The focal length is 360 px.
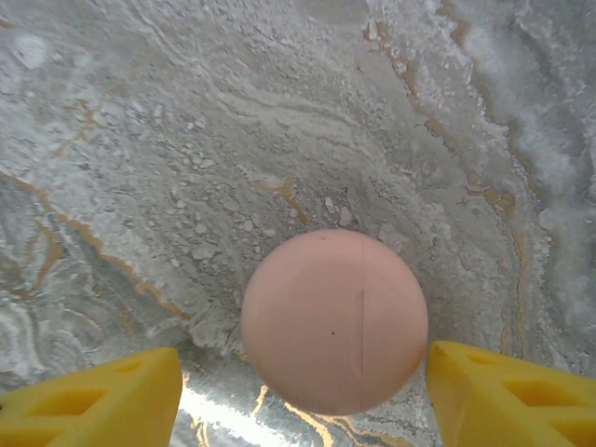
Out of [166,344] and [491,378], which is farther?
[166,344]

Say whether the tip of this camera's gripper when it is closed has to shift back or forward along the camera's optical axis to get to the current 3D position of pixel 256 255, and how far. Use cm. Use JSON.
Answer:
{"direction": "forward", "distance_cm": 1.8}

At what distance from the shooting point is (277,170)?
110mm

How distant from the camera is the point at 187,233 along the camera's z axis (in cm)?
11.2

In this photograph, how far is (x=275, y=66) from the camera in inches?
4.28

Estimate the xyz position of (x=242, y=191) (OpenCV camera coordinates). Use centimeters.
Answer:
(-1.7, -1.0, 11.0)

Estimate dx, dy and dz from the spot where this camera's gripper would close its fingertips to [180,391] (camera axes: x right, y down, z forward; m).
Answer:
(-0.032, 0.009, 0.001)

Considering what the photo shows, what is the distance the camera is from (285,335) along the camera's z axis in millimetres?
90

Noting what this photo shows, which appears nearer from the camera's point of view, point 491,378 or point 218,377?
point 491,378

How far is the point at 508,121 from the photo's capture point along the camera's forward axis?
0.106 m

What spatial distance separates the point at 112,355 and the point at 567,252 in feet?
0.468

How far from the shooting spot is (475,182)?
0.351ft

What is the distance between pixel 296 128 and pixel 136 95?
0.050 m

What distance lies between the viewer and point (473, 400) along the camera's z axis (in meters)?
0.070

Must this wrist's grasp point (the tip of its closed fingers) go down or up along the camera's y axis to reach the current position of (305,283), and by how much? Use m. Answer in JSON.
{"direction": "up", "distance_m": 0.021}

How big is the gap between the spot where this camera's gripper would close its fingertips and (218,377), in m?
0.035

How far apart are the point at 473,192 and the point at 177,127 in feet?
0.299

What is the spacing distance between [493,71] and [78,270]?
0.140m

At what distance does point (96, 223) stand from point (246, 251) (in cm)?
4.8

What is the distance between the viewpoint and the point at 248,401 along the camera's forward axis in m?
0.113

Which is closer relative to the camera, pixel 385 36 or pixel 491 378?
pixel 491 378

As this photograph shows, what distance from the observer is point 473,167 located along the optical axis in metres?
0.107

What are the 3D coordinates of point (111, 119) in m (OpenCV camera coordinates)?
(-0.058, -0.032, 0.112)

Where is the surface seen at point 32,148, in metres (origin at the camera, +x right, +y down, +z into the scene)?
(-0.084, -0.024, 0.113)
